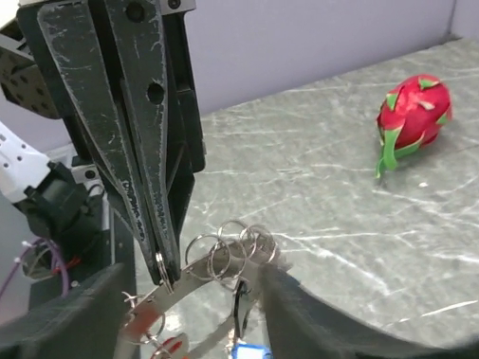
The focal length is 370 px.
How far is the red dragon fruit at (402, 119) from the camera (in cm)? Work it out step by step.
Actual size ~ 8.9 cm
Edge pixels: (386, 96), (422, 146)
Size in pixels = sqrt((422 - 386)**2 + (146 - 96)**2) = 62 px
Distance = focal length * actual size / size in pixels = 370 * 8.9 / 62 = 53.1 cm
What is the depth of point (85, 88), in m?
0.16
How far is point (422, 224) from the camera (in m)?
0.49
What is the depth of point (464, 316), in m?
0.41
